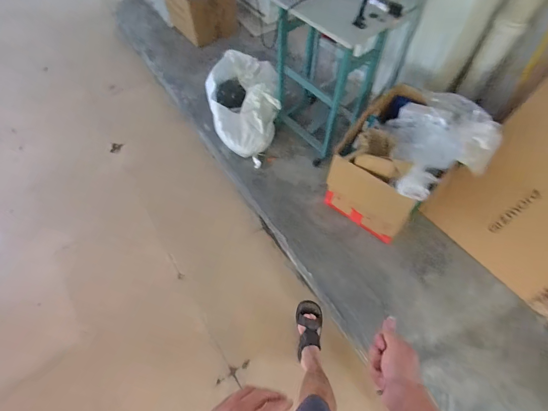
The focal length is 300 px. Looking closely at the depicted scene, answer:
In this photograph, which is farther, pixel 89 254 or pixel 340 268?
pixel 89 254

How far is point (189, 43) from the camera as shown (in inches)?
92.56

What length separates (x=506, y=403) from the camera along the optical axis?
1.128 m

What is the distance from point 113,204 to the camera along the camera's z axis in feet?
6.355

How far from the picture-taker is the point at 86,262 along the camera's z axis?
1.843m

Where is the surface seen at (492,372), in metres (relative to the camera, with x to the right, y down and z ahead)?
(0.854, 0.654, 1.185)

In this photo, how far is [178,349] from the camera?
1.850 meters

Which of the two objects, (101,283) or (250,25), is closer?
(101,283)

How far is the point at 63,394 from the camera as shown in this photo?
1616 mm

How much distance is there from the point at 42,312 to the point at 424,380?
200.7 centimetres

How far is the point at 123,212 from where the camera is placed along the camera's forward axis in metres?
1.932

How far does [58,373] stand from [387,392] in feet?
6.268

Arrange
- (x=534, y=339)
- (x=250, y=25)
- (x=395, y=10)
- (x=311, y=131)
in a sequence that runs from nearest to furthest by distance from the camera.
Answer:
(x=395, y=10), (x=534, y=339), (x=311, y=131), (x=250, y=25)

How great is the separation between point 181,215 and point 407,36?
169.1cm

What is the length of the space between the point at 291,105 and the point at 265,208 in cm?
69.5

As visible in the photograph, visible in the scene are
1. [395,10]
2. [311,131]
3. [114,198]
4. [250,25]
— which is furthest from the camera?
[250,25]

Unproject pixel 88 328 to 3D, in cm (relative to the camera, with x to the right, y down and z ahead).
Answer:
(-108.5, 72.0, 177.5)

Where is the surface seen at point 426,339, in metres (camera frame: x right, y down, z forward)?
(0.651, 0.570, 1.294)

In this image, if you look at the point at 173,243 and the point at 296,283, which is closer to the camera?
the point at 296,283

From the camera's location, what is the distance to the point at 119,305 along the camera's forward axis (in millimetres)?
1875

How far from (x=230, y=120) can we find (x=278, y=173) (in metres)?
0.388

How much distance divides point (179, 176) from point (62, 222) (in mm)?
747

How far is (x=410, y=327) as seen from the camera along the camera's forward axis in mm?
1335
